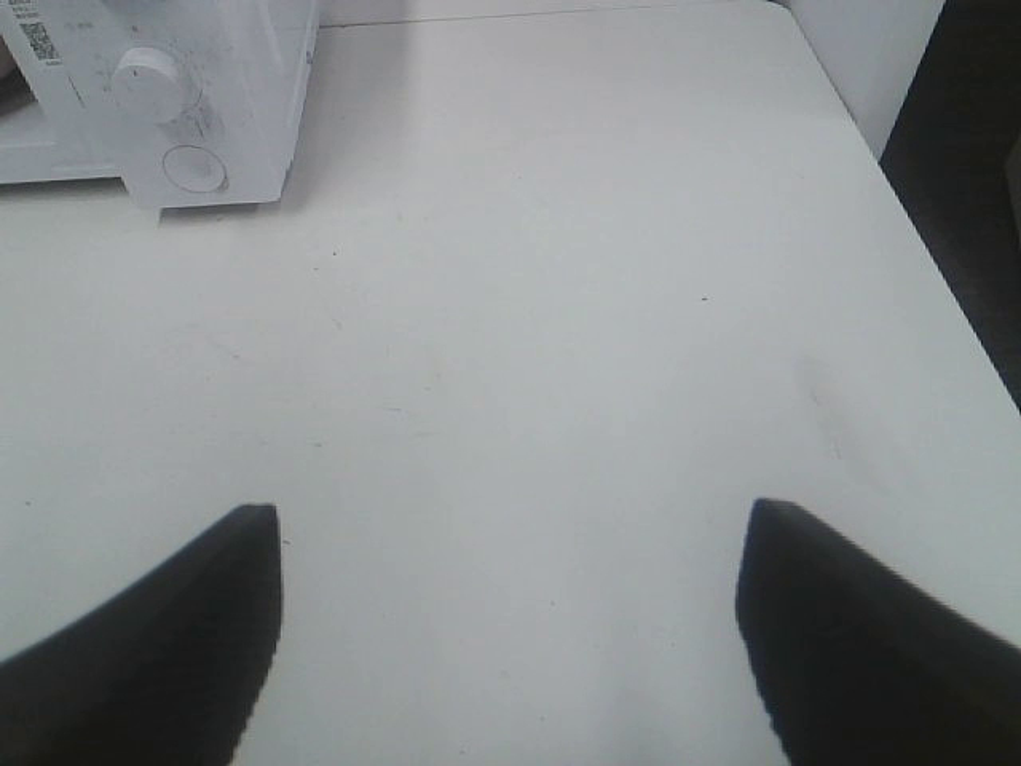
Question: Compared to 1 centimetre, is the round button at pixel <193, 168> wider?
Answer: yep

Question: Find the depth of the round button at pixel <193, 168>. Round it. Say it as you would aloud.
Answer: forty-nine centimetres

